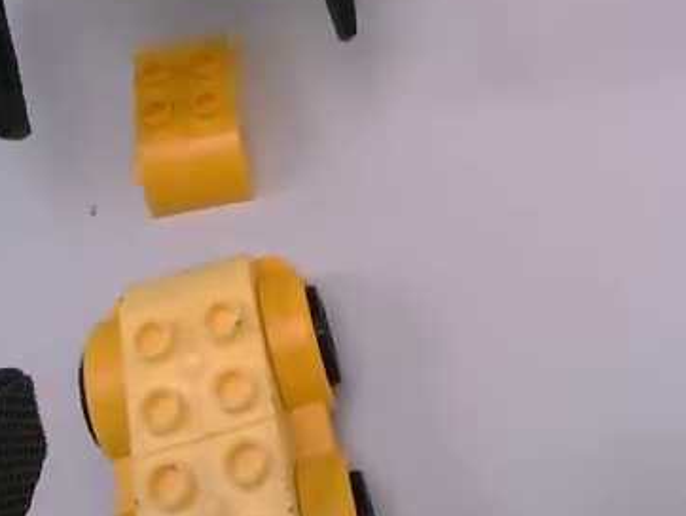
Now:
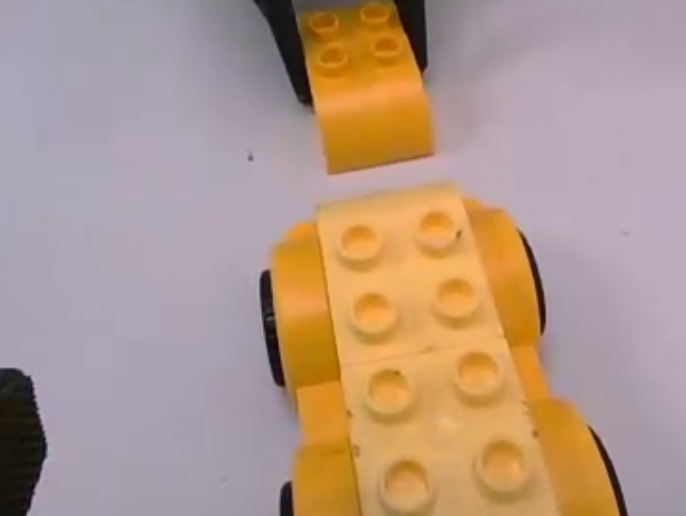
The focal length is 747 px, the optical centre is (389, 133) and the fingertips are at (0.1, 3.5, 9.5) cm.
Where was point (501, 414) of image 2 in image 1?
[262, 495]
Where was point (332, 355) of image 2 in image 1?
[129, 444]
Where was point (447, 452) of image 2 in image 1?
out of view
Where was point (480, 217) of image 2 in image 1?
[271, 285]
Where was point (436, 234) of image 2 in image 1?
[221, 321]
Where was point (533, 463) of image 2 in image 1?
out of view
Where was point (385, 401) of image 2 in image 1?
[164, 493]
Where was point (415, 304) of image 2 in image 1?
[198, 395]
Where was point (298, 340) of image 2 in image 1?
[107, 422]
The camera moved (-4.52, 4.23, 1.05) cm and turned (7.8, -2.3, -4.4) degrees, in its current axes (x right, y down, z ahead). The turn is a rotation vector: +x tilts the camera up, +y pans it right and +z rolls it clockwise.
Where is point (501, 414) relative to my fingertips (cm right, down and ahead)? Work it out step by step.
Same point in image 1: (262, 495)
Lens distortion: small
Without the rotation = (262, 495) rotated by (-7.8, 2.3, 4.4) degrees = (250, 616)
Disparity in x = 250 - 501 = -251 px
Pixels from centre = 250 - 389 = -139 px
Depth = (focal length · move right - pixels from centre · move ahead) / disparity = (747 · (-4.52) - (-139) · 1.05) / (-251) = (-3376.44 - (-145.95)) / (-251) = -3230.49 / (-251) = 12.9 cm
Right of the camera = (x - centre x) · depth / focal length = (501 - 389) · 12.9 / 747 = 1.9 cm
Down from the camera = (y - centre y) · depth / focal length = (414 - 133) · 12.9 / 747 = 4.9 cm
Offset = (right, down, depth) - fingertips = (1.9, 4.9, 12.9) - (0.1, 3.5, 9.5) = (1.8, 1.4, 3.4) cm
Between the fingers? no
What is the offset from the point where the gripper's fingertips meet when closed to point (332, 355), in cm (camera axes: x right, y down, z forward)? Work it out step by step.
Same point in image 1: (129, 444)
Lens distortion: small
Without the rotation = (129, 444) rotated by (-7.8, 2.3, 4.4) degrees = (118, 544)
Disparity in x = 118 - 332 = -214 px
Pixels from centre = 118 - 389 = -271 px
Depth = (focal length · move right - pixels from centre · move ahead) / disparity = (747 · (-4.52) - (-271) · 1.05) / (-214) = (-3376.44 - (-284.55)) / (-214) = -3091.89 / (-214) = 14.4 cm
Right of the camera = (x - centre x) · depth / focal length = (332 - 389) · 14.4 / 747 = -1.1 cm
Down from the camera = (y - centre y) · depth / focal length = (355 - 133) · 14.4 / 747 = 4.3 cm
Offset = (right, down, depth) - fingertips = (-1.1, 4.3, 14.4) - (0.1, 3.5, 9.5) = (-1.2, 0.8, 4.9) cm
Between the fingers? no
